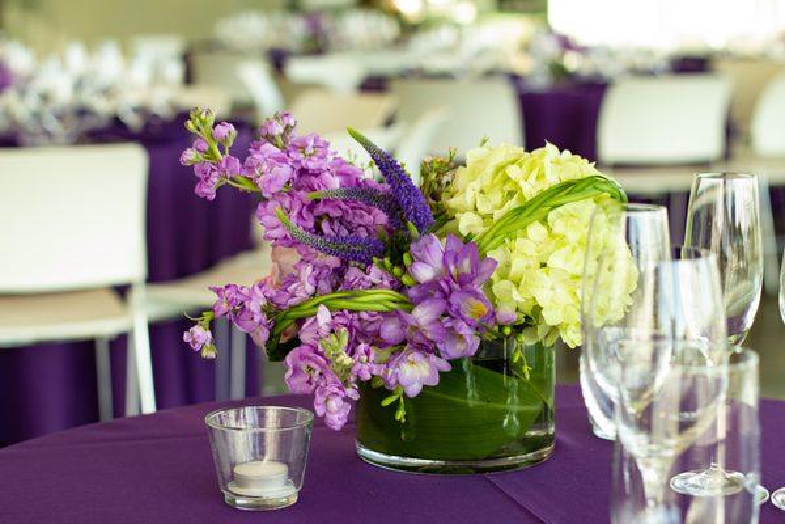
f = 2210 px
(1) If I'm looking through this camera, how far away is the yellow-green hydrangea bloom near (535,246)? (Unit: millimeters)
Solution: 1419 mm.
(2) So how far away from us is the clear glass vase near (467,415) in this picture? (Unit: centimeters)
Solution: 144.6 cm.
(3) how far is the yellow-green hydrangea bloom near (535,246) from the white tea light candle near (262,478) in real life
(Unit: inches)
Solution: 9.0 in.
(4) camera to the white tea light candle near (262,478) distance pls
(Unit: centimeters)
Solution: 139.8 cm.
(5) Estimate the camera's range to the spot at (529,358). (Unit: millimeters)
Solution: 1456 mm.
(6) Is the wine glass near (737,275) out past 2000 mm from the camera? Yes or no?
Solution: No.
